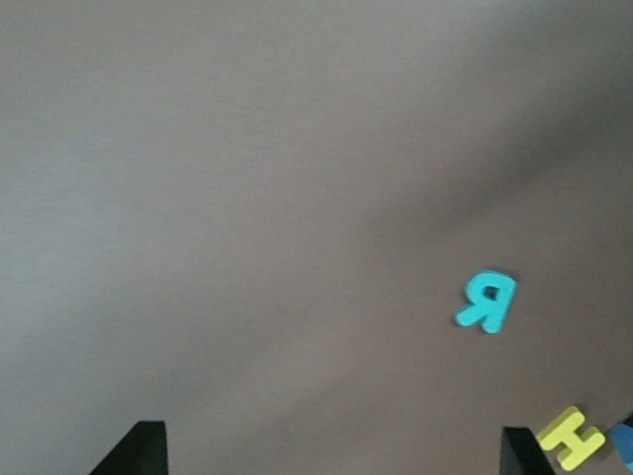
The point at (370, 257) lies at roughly thirteen inches from the camera.
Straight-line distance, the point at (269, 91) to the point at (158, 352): six inches.
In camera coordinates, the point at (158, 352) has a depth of thirteen inches.
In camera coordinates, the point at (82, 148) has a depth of twelve inches.
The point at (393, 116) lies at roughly twelve inches from the camera.
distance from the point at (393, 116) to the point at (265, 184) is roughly three inches
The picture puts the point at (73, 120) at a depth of twelve inches.
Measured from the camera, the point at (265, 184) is twelve inches away.
